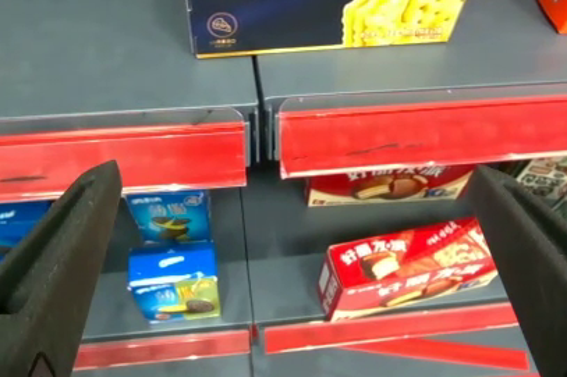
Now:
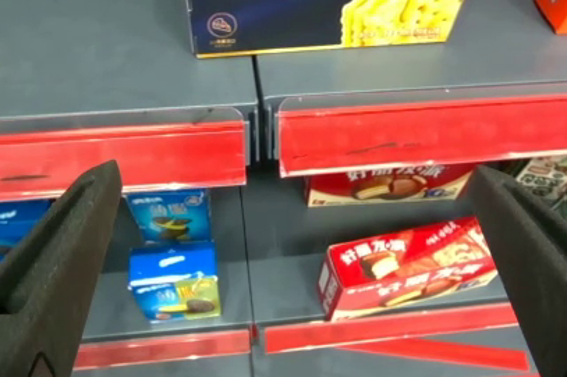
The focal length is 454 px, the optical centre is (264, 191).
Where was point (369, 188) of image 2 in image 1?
[370, 188]
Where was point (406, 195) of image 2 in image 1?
[406, 195]
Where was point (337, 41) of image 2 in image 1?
[338, 41]
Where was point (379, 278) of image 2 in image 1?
[379, 279]
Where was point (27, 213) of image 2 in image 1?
[26, 214]
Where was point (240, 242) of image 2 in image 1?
[240, 242]
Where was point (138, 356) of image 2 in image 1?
[138, 356]
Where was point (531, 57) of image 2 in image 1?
[533, 58]
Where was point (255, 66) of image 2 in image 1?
[256, 66]
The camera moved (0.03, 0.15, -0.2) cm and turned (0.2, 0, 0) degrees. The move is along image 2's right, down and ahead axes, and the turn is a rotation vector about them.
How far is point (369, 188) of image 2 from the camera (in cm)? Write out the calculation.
Same point in image 1: (370, 188)
Lens distortion: small
With the camera's turn undone = (370, 188) rotated by (-0.2, 0, 0) degrees = (370, 190)
Disparity in y = 190 - 188 = 2 px, too small to triangulate
Depth: about 67.6 cm
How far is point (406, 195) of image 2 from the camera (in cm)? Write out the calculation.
Same point in image 1: (406, 195)
Lens distortion: small
With the camera's turn undone = (406, 195) rotated by (-0.2, 0, 0) degrees = (406, 197)
Disparity in y = 197 - 195 = 2 px, too small to triangulate
Depth: about 69.8 cm
